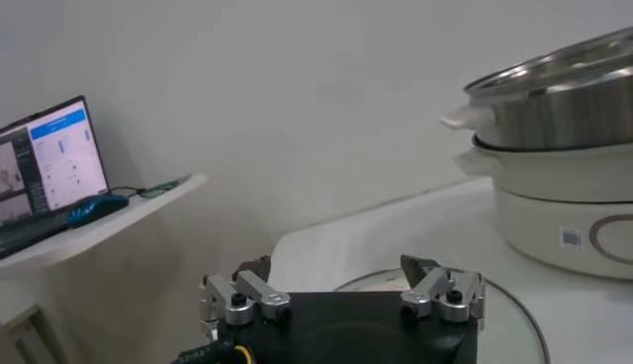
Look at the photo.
Using depth, how far is the surface at (15, 111) from the laptop near (59, 159) in cm? 22.2
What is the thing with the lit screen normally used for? Computer work and viewing information.
Is it the laptop near (59, 159) or the surface at (80, 245) that's farther from the camera? laptop near (59, 159)
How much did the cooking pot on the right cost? I can't tell its price from the photo.
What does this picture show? A robot gripper faces a white table with a glass lid and a white and steel cooking pot on it, while a screen showing a bright page sits on a white shelf to the left.
Need depth of the surface at (280, 187) from the camera. I need it in cm. 78.0
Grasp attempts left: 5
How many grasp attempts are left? There are 5 grasp attempts left.
The surface at (15, 111) is how far from the camera in cm? 82.9
